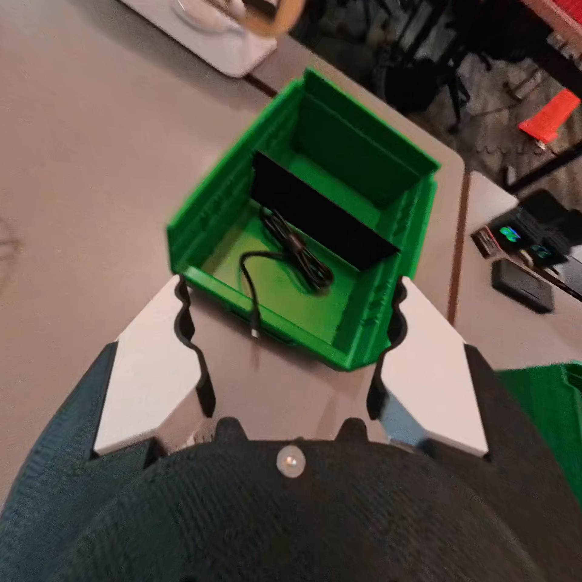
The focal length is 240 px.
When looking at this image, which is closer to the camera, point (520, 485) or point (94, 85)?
point (520, 485)

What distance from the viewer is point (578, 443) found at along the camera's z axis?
26.7 centimetres

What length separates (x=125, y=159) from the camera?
0.30 meters

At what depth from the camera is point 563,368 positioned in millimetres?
303

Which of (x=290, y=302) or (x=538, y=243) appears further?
(x=538, y=243)

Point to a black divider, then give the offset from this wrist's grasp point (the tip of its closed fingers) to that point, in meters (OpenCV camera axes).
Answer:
(315,208), offset (0.029, -0.085, 0.139)

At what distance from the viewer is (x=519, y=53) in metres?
1.48

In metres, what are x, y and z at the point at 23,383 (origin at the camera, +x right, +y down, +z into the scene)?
(-0.233, 0.080, 0.213)

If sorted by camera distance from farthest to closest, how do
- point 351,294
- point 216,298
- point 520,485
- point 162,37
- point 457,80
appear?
1. point 457,80
2. point 162,37
3. point 351,294
4. point 216,298
5. point 520,485

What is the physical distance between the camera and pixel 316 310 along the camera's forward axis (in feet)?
1.05

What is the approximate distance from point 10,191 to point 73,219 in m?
0.06

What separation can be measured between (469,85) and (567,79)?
1506 millimetres

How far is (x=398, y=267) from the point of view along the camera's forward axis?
0.920ft

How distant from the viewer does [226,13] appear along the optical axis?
299mm

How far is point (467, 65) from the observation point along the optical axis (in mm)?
2371

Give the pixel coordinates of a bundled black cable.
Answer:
(296, 249)

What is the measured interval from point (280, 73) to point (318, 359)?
1.613 ft

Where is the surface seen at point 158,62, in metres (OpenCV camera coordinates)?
(-0.192, -0.332, 0.355)

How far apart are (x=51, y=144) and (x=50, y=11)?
21.2cm

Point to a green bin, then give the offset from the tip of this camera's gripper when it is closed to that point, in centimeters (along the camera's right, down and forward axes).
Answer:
(220, 283), offset (-6.9, 0.7, 8.7)
